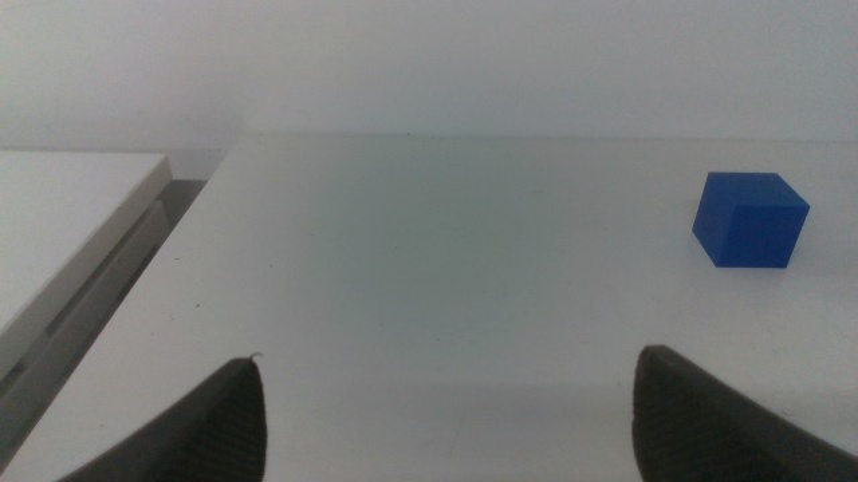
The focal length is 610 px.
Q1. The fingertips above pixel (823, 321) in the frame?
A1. Nope.

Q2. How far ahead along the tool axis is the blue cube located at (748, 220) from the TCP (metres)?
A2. Looks like 0.283m.

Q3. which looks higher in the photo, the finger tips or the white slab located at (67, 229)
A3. In the photo, the white slab located at (67, 229) appears higher than the finger tips.

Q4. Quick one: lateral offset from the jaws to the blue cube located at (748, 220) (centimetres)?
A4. 20.9cm right.

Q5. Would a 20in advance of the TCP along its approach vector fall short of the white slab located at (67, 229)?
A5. Nope

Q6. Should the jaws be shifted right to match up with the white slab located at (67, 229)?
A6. Nope

